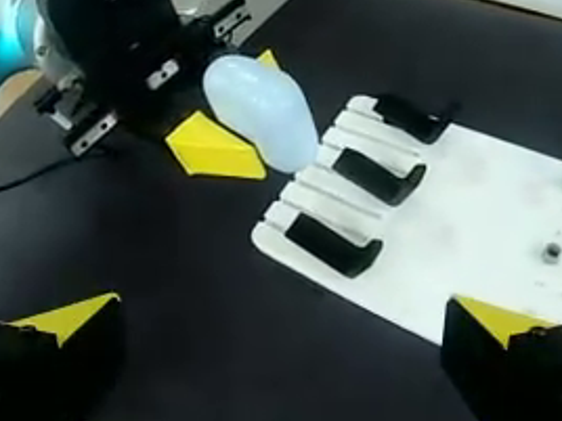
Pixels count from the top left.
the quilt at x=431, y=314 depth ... No quilt visible
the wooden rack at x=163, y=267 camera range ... Not in this picture
camera range to the board at x=491, y=233 ... 0.273 m
